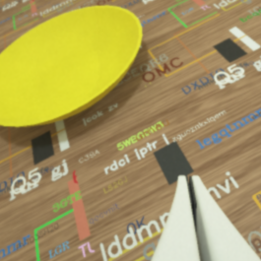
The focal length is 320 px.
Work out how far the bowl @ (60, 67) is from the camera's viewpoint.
36.7 centimetres.
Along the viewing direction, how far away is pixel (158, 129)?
26.3 centimetres.
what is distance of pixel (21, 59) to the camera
37.6 centimetres.
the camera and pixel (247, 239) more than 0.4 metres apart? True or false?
False.
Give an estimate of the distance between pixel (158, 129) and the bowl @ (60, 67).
16.2 centimetres.
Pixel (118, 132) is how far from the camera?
27.7 centimetres.
